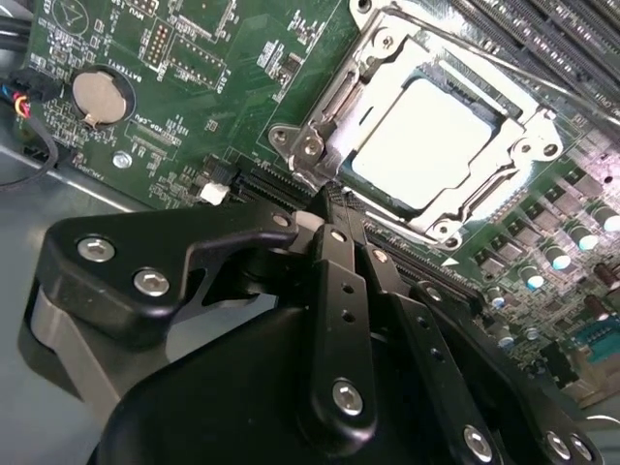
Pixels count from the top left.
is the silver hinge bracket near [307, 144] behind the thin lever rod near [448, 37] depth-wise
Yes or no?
Yes
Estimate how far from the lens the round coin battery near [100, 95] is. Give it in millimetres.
Depth: 144mm.
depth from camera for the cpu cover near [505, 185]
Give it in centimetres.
About 16.0cm.
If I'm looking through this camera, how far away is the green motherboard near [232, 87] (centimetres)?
Roughly 14.6cm from the viewpoint.
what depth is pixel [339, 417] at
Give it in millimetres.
The depth is 59mm.
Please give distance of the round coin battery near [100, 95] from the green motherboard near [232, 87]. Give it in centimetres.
Around 5.0cm, point to point.
